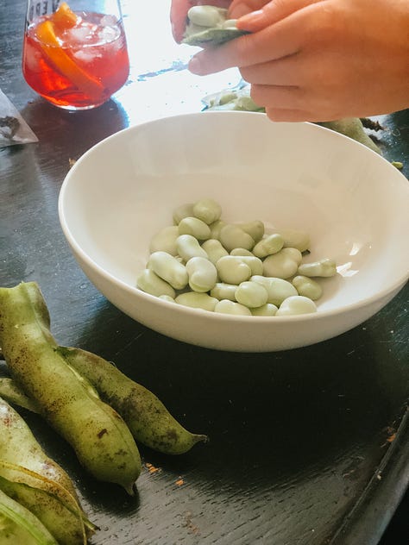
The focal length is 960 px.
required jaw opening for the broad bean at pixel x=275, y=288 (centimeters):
1.5
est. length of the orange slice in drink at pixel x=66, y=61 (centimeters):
7.1
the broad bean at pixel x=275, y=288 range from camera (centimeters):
55.0
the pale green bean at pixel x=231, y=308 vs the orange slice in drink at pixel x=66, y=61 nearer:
pale green bean
